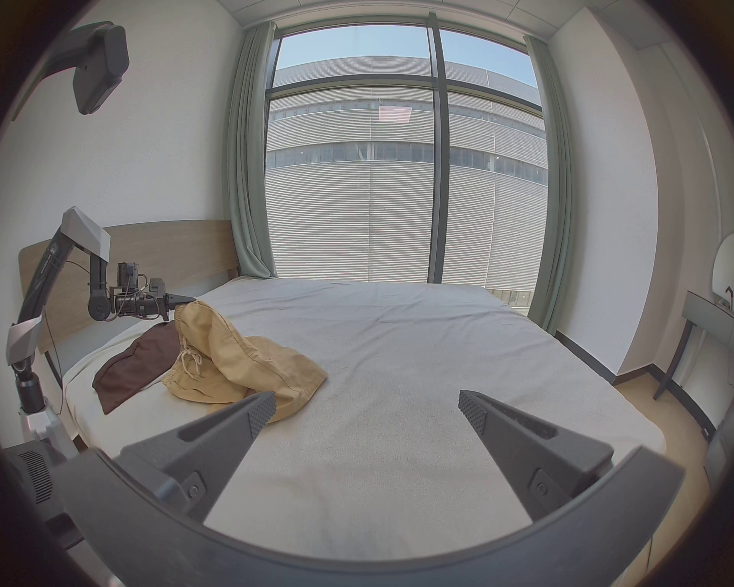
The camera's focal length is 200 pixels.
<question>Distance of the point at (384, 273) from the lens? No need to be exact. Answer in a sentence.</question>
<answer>The camera sees the point at (384, 273) at a depth of 157 cm.</answer>
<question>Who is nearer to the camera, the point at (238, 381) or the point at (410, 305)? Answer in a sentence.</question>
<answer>In the depth comparison of the point at (238, 381) and the point at (410, 305), the closer one is the point at (238, 381).</answer>
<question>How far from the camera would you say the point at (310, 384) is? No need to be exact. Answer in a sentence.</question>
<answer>The point at (310, 384) lies at roughly 44 cm from the camera.</answer>
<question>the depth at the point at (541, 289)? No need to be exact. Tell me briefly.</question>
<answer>The depth at the point at (541, 289) is 126 cm.</answer>
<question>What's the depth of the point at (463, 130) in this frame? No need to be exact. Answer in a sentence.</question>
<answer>In this image, the depth of the point at (463, 130) is roughly 113 cm.</answer>
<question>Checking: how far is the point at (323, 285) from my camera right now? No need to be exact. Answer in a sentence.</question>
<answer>Relative to the camera, the point at (323, 285) sits at a depth of 132 cm.</answer>
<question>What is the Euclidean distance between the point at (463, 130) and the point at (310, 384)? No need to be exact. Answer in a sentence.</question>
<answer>A straight line from the point at (463, 130) to the point at (310, 384) would be 181 cm long.</answer>
